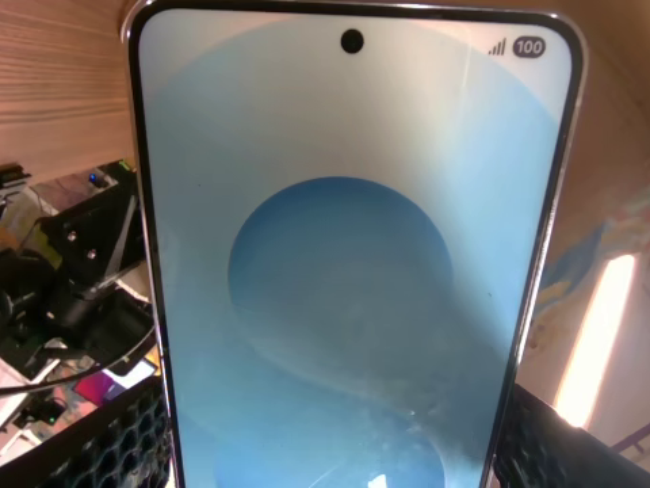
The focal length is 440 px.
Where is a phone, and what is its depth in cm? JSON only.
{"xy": [351, 133], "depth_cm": 7.0}
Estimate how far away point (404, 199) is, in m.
0.07
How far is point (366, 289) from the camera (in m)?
0.08
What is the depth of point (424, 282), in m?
0.08
